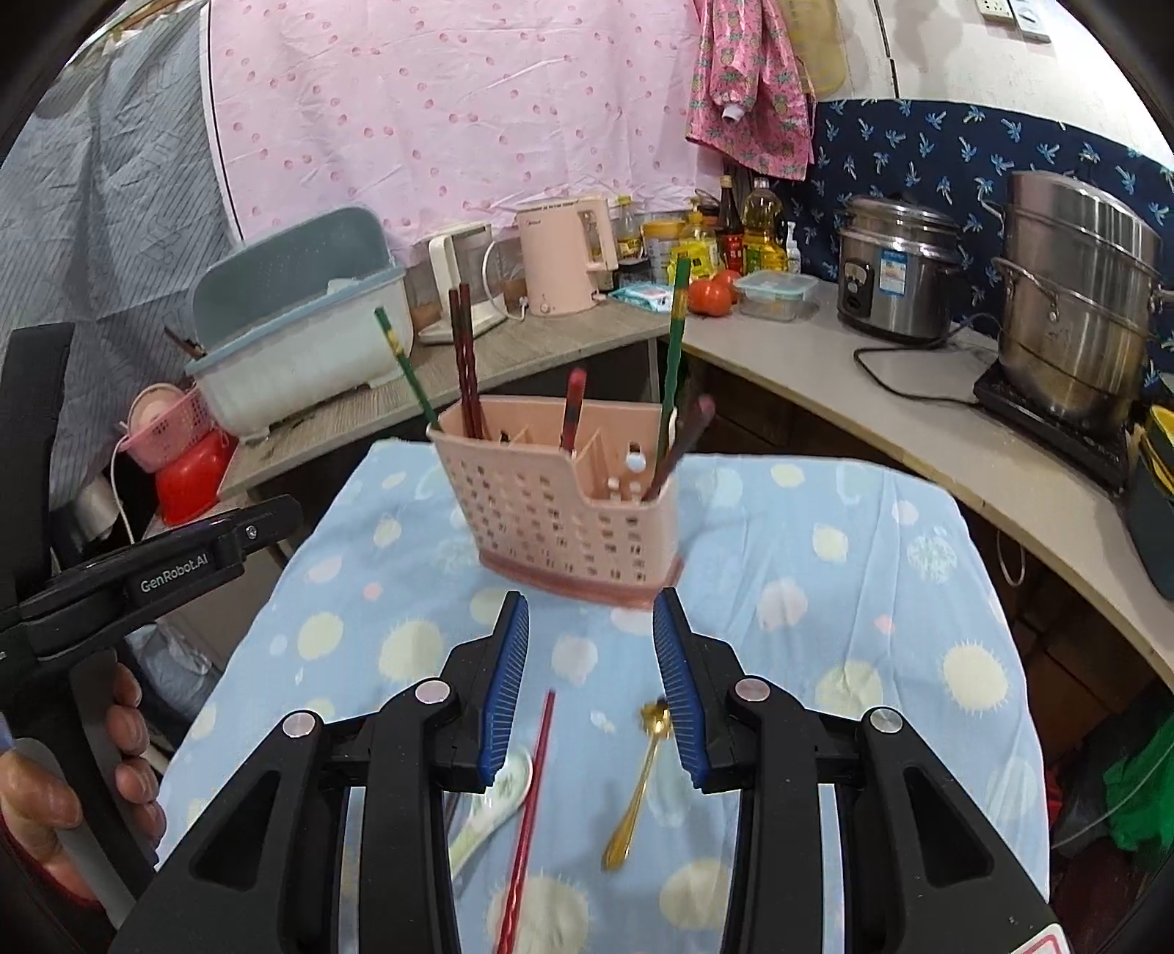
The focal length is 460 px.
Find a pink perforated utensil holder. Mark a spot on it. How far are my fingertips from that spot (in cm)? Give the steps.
Where the fingertips would meet: pixel (594, 620), depth ≈ 12.9 cm
Pink perforated utensil holder: pixel (540, 511), depth ≈ 32.6 cm
Forward = object depth − fingertip depth = 32.6 − 12.9 = 19.7 cm
Right of the fingertips ≈ -3.7 cm
Down from the fingertips ≈ -2.4 cm
Distance = √(forward² + right² + down²) = √(19.7² + (-3.7)² + (-2.4)²) = 20.2 cm
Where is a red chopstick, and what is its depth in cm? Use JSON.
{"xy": [515, 882], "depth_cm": 19.1}
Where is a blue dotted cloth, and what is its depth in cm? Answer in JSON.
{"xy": [845, 584], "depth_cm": 32.1}
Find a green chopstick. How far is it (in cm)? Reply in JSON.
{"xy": [430, 415], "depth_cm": 34.1}
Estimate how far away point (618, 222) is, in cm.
97.4
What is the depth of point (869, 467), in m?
0.41
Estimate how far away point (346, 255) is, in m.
0.69
